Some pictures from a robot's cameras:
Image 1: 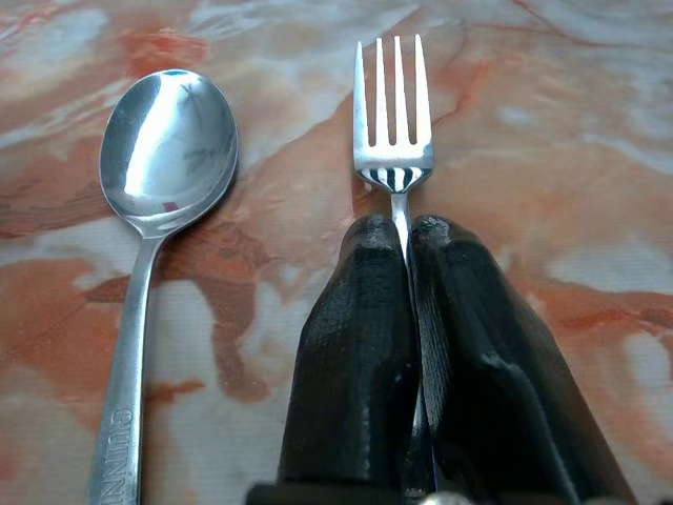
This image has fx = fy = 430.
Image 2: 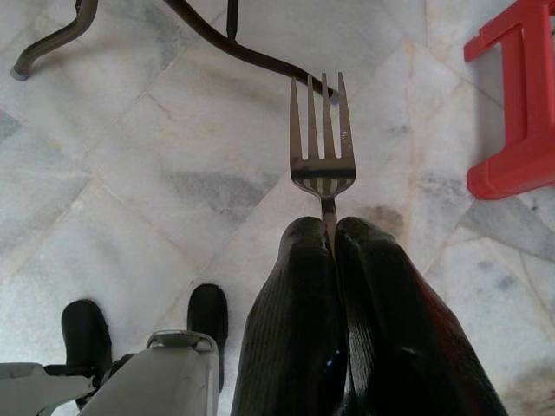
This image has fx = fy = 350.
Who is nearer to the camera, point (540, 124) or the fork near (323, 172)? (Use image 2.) fork near (323, 172)
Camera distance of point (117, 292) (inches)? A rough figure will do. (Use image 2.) 25
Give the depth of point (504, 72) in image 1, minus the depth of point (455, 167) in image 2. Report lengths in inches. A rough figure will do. -21
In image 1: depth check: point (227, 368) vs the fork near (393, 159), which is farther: fork near (393, 159)
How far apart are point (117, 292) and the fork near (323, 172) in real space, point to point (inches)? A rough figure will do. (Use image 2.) 25
